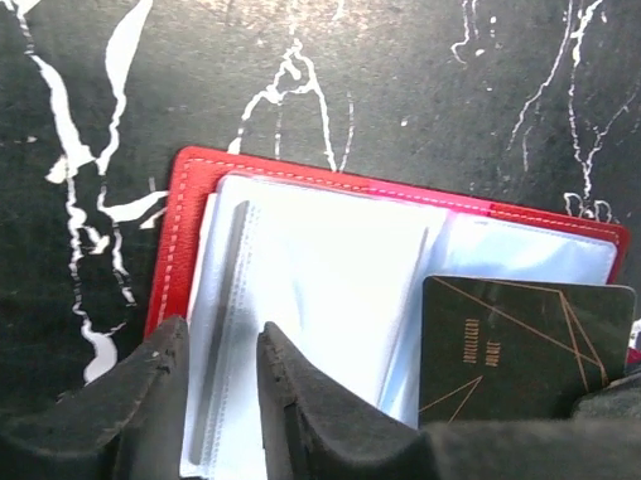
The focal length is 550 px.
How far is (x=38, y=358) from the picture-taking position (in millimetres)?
150

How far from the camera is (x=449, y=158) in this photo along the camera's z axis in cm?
17.8

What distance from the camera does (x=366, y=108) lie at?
164 millimetres

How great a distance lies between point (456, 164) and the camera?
0.590 ft

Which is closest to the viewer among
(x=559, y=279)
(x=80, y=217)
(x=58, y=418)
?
(x=58, y=418)

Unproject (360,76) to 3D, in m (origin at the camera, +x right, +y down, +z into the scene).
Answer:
(0.010, -0.046, 0.160)

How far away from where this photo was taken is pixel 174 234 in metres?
0.153

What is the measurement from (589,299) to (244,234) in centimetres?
9.6

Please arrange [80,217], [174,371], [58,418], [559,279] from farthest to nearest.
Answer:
[559,279] > [80,217] > [174,371] > [58,418]

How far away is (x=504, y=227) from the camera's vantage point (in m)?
0.186

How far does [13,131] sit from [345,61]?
92 mm

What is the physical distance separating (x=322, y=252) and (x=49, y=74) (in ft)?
0.287

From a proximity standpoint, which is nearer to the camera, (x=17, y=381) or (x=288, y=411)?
(x=288, y=411)

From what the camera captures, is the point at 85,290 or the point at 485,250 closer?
the point at 85,290

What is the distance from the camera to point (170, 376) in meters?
0.108

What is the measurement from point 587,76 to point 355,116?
7.7cm

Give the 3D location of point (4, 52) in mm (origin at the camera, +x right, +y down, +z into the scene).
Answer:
(-78, -47, 126)

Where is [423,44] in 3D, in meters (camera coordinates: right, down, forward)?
(0.028, -0.055, 0.164)

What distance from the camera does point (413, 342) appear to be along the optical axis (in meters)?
0.180

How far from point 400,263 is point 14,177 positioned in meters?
0.113

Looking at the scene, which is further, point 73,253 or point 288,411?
point 73,253

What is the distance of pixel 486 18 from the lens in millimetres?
169

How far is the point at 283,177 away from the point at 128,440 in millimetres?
104
